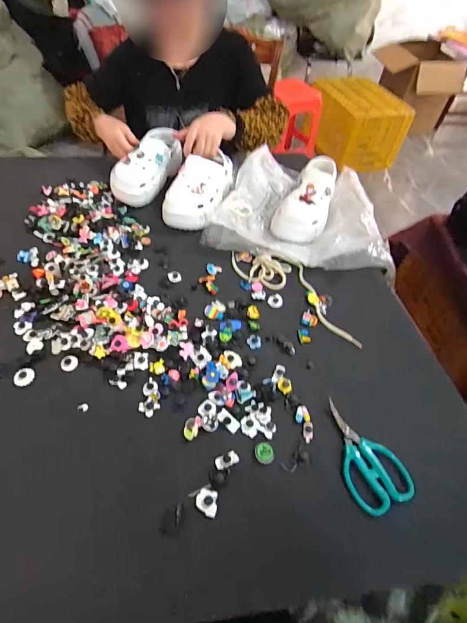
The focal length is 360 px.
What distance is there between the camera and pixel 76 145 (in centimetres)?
245.2

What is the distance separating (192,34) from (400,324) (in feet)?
2.91

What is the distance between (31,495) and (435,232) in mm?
1634

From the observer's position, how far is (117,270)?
2.291 ft

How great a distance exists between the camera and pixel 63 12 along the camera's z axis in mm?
1979

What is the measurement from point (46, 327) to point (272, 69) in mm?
1269

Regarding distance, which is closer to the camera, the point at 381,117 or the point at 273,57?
the point at 273,57

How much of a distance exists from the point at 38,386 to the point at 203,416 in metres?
0.26

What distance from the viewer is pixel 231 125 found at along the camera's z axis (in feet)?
2.81

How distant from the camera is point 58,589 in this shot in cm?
45.0

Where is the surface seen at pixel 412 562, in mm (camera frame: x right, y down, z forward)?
(349, 489, 752)

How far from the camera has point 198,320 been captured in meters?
0.63

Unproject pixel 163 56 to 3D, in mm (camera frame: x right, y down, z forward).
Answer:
(-191, -700, 927)

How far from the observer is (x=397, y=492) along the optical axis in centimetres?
49.4

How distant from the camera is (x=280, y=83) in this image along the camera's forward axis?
2.35 m

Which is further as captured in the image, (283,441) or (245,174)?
(245,174)

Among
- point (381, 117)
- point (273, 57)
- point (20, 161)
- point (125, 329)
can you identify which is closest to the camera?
point (125, 329)

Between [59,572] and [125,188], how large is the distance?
0.69 metres

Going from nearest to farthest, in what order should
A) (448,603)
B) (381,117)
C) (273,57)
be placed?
(448,603)
(273,57)
(381,117)

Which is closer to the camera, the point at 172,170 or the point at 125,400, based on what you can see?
the point at 125,400

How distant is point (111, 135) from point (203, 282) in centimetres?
49.9

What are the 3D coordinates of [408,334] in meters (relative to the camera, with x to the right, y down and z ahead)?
(0.321, 0.041, 0.679)

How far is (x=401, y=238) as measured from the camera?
1.77m
